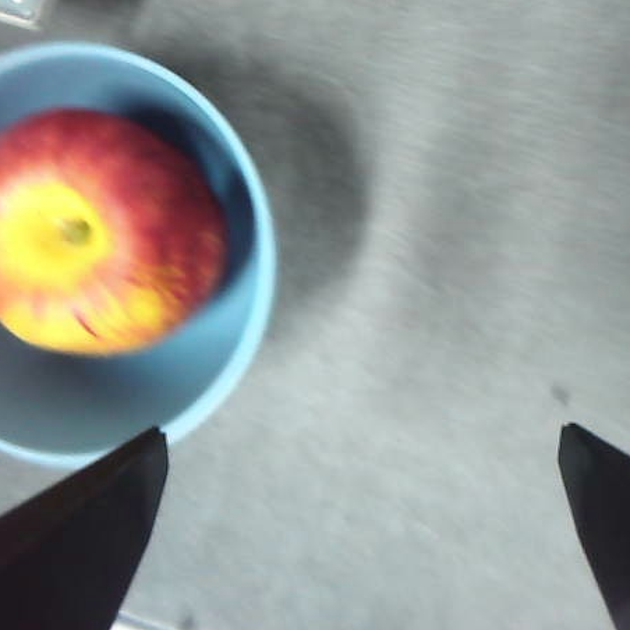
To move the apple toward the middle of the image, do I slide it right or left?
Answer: right
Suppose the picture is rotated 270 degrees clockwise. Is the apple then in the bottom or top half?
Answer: bottom
